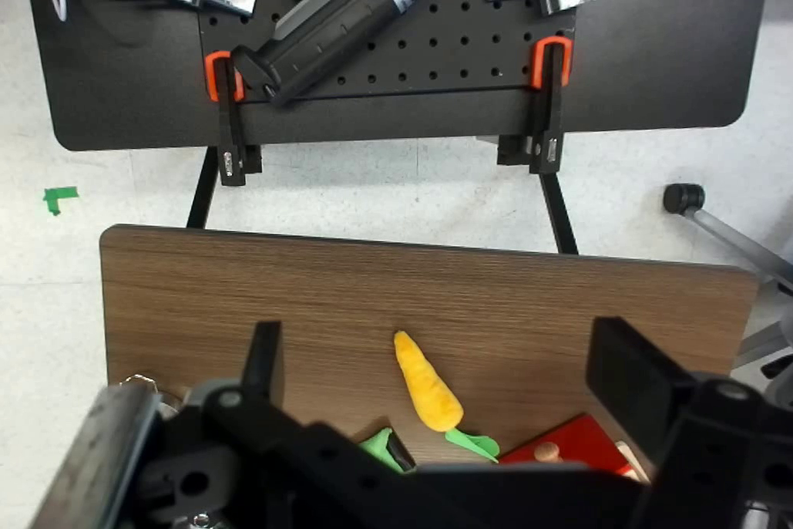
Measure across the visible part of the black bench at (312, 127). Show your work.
Physical size ~ 58.3 cm
Edge pixels: (54, 127), (704, 127)
Size in pixels = 704 - 54 = 650 px
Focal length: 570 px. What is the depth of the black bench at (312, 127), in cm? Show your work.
Distance from the camera = focal length * physical size / size in pixels = 570 * 58.3 / 650 = 51.1 cm
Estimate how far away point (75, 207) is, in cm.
133.4
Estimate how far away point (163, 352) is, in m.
0.57
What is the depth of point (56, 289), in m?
1.40
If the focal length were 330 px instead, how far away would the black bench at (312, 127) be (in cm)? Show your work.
Distance from the camera = focal length * physical size / size in pixels = 330 * 58.3 / 650 = 29.6 cm
